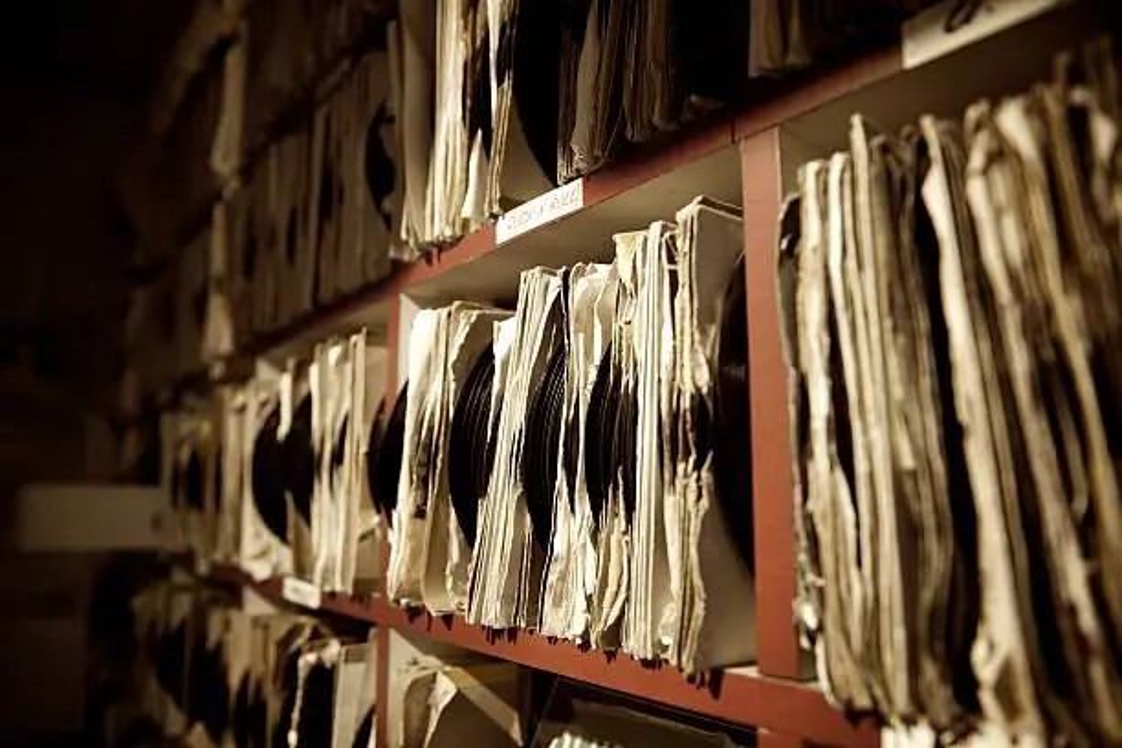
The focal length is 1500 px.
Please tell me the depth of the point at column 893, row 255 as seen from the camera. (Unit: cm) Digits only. 54.2
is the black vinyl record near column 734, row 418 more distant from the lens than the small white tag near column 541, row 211 no
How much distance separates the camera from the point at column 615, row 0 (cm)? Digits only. 68.3
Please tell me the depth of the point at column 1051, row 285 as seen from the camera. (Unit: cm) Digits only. 50.7
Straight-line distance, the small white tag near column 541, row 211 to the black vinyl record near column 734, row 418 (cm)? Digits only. 17.8
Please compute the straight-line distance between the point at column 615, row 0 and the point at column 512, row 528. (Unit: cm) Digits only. 25.6
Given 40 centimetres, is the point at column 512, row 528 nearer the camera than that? no
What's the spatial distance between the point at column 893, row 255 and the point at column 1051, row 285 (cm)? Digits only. 5.9
